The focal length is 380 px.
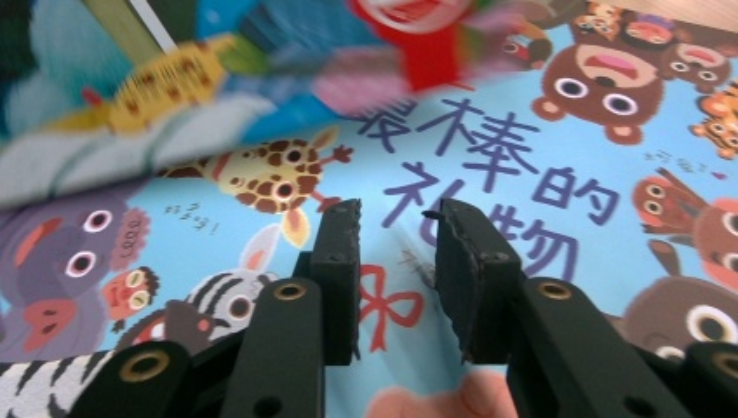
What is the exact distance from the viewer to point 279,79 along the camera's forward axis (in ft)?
0.382

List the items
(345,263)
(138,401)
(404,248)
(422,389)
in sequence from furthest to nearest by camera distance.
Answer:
(404,248) > (422,389) > (345,263) > (138,401)

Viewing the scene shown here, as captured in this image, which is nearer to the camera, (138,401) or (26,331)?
(138,401)

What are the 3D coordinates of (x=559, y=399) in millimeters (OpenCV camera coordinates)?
(26, 26, 51)

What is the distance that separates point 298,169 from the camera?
0.134m

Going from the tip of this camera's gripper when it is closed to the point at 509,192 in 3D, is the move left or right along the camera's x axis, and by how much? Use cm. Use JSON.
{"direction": "right", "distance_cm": 3.7}

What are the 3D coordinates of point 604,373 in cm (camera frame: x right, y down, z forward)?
(3.1, 2.2, 4.9)

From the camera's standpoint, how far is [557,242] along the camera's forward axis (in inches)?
4.46

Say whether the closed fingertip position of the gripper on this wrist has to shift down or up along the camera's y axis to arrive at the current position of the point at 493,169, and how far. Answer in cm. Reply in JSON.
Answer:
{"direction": "up", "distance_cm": 2.0}

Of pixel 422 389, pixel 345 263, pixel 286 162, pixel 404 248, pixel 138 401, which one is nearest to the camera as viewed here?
pixel 138 401

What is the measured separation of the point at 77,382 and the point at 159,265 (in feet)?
0.117

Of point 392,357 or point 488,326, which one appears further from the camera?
point 392,357

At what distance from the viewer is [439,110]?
145 millimetres

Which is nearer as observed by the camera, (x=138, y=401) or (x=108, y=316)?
(x=138, y=401)

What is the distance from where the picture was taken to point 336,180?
0.427 ft

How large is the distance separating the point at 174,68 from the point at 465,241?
9.7cm

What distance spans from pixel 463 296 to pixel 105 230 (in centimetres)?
11.8

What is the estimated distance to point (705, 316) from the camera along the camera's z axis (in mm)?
100

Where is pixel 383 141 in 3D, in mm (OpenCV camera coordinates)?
(6, -24, 138)

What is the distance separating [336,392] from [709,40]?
0.658 ft

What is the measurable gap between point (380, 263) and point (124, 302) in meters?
0.077

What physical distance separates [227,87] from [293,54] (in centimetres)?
2.3

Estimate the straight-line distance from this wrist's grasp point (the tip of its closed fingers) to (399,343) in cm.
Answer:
3.2

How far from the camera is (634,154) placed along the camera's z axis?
129 mm

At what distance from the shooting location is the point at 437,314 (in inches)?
4.11

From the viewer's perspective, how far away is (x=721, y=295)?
10.3 centimetres

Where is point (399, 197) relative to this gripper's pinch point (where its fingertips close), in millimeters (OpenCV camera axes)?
(1, -10, 13)
